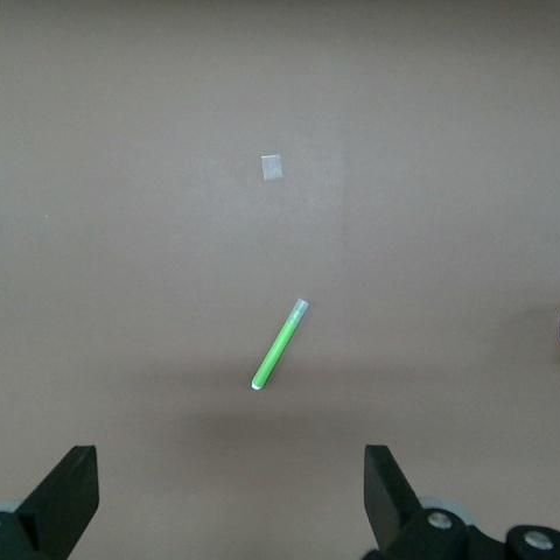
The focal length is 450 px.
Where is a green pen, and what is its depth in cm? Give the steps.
Pixel: (301, 306)
Edge pixels: (254, 389), (304, 301)
Size in pixels = √((304 - 254)² + (389 - 301)²) = 101 px
True size ≈ 13.2 cm
Distance from the camera = focal length × true size / size in pixels = 450 × 13.2 / 101 = 58.8 cm
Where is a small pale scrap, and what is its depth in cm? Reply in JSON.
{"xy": [271, 162], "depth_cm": 57.6}
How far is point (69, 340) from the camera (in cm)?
59.9
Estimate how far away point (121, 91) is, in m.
0.58
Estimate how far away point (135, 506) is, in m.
0.61
